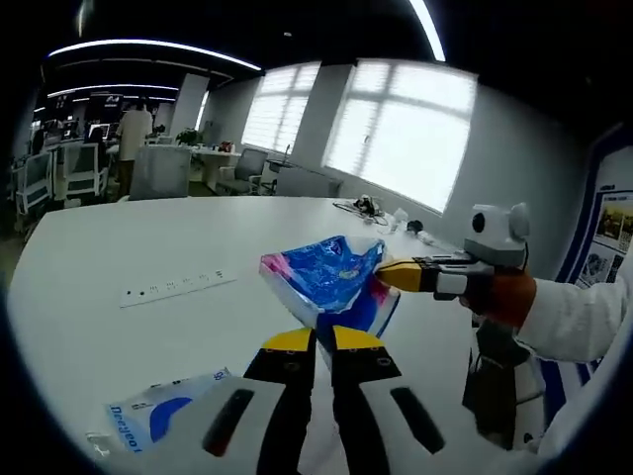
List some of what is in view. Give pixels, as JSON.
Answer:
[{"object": "standing person", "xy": [132, 134]}]

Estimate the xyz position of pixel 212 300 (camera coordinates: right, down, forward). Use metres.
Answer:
(-0.225, 0.132, 0.367)

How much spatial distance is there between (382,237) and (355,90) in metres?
2.40

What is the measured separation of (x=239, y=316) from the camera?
1.173ft

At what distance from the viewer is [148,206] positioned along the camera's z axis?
609mm

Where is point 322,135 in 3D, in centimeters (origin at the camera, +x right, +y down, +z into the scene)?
(-0.2, -142.9, 273.7)

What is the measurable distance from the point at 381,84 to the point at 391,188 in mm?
1438

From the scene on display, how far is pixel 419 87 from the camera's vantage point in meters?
1.85

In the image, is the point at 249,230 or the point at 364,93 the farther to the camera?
the point at 364,93

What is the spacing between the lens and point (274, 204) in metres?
1.07

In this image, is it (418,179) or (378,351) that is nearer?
(378,351)

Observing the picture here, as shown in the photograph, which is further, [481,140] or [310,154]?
[310,154]

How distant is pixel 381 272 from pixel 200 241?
0.54 meters

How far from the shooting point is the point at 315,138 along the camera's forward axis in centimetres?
282.0

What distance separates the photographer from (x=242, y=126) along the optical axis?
13.050 feet

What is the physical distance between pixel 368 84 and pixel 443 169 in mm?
1537

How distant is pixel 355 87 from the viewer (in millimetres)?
2354

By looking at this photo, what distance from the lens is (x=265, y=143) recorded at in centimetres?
358.2
